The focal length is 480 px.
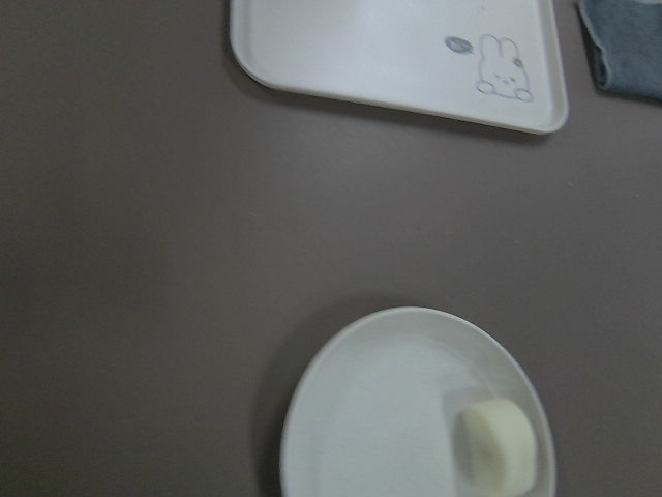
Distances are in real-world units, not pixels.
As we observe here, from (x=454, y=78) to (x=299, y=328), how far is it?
260mm

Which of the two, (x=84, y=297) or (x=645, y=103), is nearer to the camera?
(x=84, y=297)

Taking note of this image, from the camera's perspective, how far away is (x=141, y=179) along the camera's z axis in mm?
314

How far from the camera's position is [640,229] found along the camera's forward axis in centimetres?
45.7

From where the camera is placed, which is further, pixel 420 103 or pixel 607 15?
pixel 607 15

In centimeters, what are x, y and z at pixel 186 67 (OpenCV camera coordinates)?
(-10.3, -13.0, 34.2)

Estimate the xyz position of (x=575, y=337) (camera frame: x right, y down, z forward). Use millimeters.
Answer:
(204, 71, 401)

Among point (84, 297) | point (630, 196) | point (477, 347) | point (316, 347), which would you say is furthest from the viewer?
point (630, 196)

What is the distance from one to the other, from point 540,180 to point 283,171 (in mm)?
235

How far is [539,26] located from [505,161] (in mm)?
160

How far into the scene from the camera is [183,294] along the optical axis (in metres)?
0.306

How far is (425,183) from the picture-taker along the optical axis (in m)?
0.387

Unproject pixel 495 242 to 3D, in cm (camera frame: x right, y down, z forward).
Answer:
(13.6, -0.7, 39.7)

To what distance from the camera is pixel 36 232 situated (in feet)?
0.940

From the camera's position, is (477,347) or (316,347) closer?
(316,347)

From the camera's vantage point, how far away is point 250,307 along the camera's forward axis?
0.318 m

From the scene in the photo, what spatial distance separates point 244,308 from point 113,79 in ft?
0.581

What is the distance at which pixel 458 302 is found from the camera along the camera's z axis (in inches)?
14.64

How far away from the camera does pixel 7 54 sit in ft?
0.996

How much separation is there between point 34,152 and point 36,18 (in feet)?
0.311

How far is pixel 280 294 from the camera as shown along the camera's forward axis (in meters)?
0.327

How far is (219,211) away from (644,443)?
392 millimetres

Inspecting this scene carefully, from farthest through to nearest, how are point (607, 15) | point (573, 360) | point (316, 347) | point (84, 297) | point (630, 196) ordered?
1. point (607, 15)
2. point (630, 196)
3. point (573, 360)
4. point (316, 347)
5. point (84, 297)
